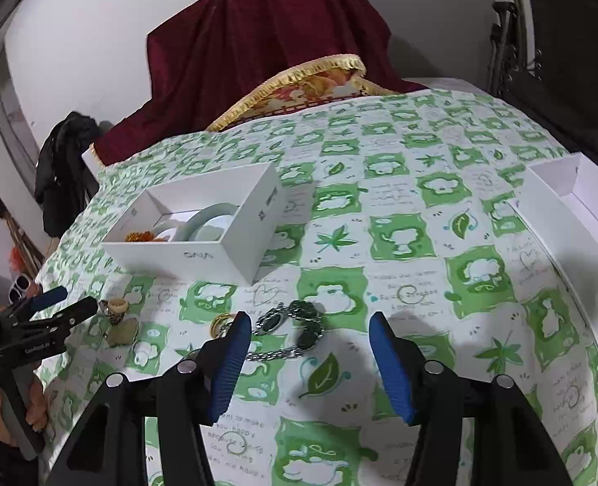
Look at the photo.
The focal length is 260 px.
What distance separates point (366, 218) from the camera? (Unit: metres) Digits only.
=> 0.188
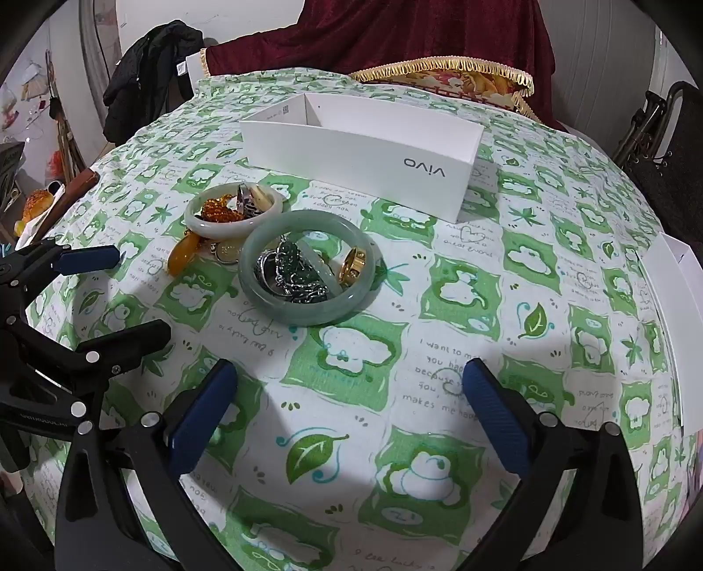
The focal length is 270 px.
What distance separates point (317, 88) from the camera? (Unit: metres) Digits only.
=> 0.385
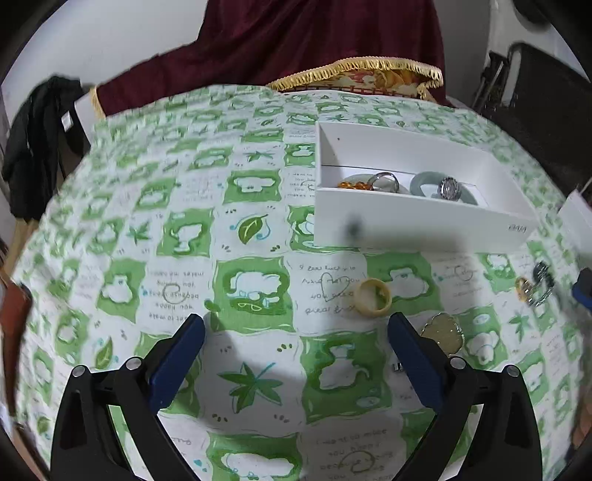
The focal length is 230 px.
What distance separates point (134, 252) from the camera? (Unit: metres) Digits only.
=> 0.138
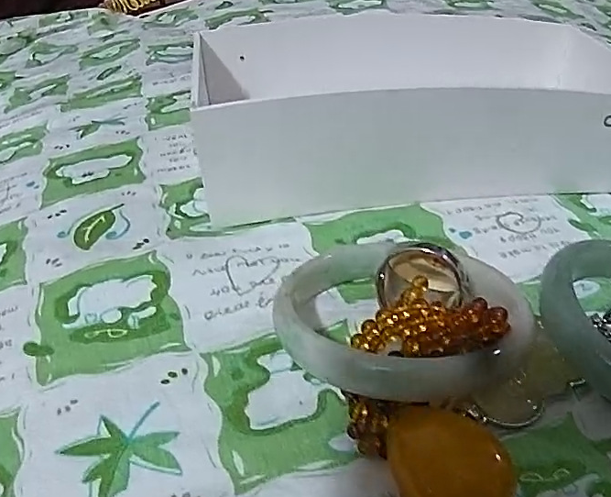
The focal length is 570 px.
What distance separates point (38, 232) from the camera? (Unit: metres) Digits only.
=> 0.198
